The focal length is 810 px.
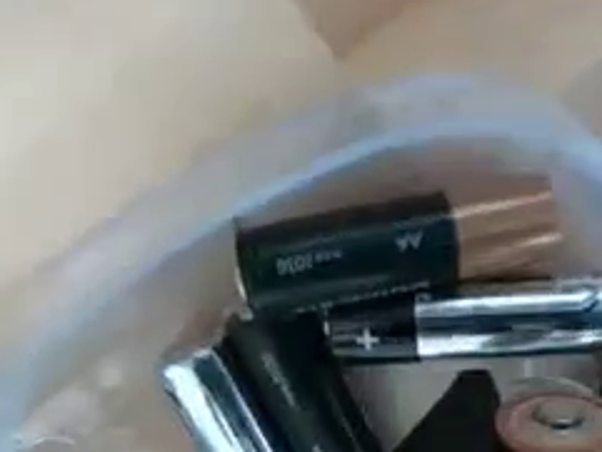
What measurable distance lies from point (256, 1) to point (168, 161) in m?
0.03

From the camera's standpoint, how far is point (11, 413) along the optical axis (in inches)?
6.78

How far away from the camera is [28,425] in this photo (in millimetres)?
172

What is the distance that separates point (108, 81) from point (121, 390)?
0.194 ft

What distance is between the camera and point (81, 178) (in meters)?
0.16

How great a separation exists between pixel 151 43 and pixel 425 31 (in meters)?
0.05

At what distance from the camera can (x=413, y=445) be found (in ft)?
0.26

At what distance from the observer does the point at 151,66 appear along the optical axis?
0.521 feet

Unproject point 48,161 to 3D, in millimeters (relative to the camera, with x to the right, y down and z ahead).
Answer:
(-46, -12, 165)

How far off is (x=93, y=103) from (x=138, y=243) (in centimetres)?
2.7

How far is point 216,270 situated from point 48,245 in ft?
0.11

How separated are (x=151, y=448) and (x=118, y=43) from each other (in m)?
0.08

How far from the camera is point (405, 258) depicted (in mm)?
135

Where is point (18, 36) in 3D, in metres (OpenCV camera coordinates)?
(-0.049, -0.034, 0.162)

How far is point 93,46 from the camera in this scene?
160 millimetres

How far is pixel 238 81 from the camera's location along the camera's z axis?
0.512 ft

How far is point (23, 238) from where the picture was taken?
0.17 metres

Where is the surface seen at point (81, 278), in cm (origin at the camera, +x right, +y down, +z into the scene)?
(-4.1, 1.0, 16.6)
